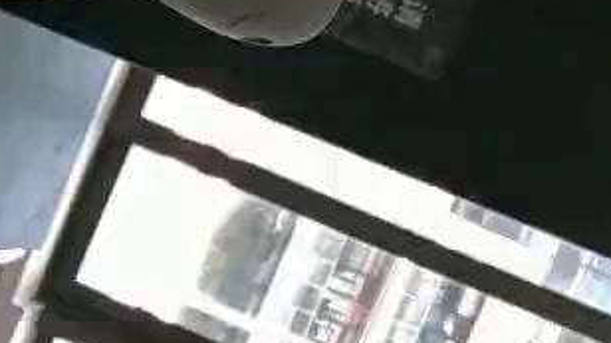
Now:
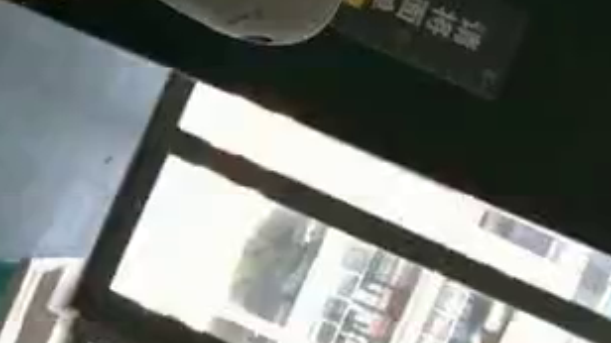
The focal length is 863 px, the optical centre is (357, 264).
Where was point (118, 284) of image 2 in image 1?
[83, 276]
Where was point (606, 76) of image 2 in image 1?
[559, 58]
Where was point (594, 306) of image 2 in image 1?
[565, 290]
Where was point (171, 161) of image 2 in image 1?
[136, 152]
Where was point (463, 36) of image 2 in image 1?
[405, 15]
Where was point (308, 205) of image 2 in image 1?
[277, 193]
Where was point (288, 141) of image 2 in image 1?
[255, 129]
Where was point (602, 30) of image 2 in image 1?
[554, 11]
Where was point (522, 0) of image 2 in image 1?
out of view
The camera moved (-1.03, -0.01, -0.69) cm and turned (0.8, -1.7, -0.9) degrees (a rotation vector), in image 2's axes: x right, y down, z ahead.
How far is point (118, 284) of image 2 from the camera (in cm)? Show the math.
Match in image 1: (83, 276)
Lens distortion: small
Without the rotation = (83, 276) rotated by (-0.8, 1.7, 0.9) degrees = (111, 284)
Disparity in x = 111 - 118 = -7 px, too small to triangulate
Depth ~ 240.4 cm
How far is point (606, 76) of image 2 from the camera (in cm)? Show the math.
Match in image 1: (559, 58)
Lens distortion: small
Without the rotation = (559, 58) rotated by (-0.8, 1.7, 0.9) degrees = (589, 73)
Disparity in x = 589 - 606 = -17 px
Pixels from centre = 589 - 357 = 232 px
Depth = (focal length * move right - pixels from centre * move ahead) / disparity = (863 * (-1.03) - 232 * (-0.69)) / (-17) = (-888.89 - (-160.08)) / (-17) = -728.81 / (-17) = 42.9 cm
